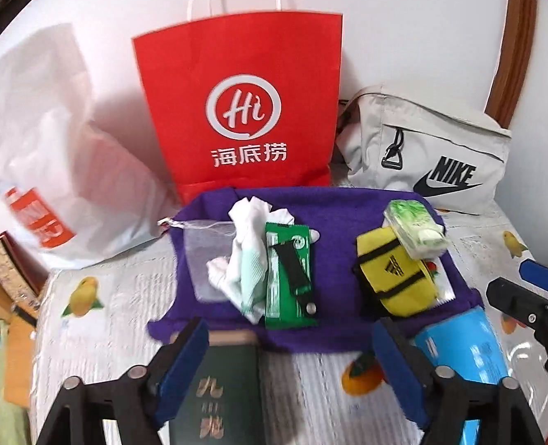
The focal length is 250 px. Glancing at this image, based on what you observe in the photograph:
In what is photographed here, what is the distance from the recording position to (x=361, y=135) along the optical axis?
0.351m

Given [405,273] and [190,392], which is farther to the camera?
[405,273]

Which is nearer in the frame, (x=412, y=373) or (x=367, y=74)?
(x=412, y=373)

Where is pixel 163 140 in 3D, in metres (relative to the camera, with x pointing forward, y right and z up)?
(0.288, -0.139, 0.107)

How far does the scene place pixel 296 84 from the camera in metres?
0.255

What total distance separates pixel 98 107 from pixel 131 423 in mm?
443

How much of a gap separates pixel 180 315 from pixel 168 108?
0.230 meters

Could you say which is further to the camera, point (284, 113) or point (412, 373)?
point (284, 113)

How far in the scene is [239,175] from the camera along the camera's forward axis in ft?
1.121

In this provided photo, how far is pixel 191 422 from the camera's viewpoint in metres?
0.137

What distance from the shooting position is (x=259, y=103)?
0.876ft

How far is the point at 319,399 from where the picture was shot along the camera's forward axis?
196 millimetres

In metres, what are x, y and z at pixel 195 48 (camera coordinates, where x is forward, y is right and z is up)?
(0.212, -0.085, 0.186)

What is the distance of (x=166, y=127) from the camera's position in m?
0.276

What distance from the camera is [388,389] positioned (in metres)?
0.196

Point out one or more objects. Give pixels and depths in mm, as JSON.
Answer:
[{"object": "yellow pouch", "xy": [394, 281], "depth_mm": 244}, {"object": "fruit-print counter", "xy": [110, 338], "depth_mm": 238}, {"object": "dark green booklet", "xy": [217, 404], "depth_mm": 148}, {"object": "tissue pack", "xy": [414, 227], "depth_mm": 246}, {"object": "purple cloth", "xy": [336, 231], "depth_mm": 336}, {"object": "green packet", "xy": [280, 292], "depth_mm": 262}]

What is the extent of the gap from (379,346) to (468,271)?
306 mm

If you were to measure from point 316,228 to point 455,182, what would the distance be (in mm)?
244
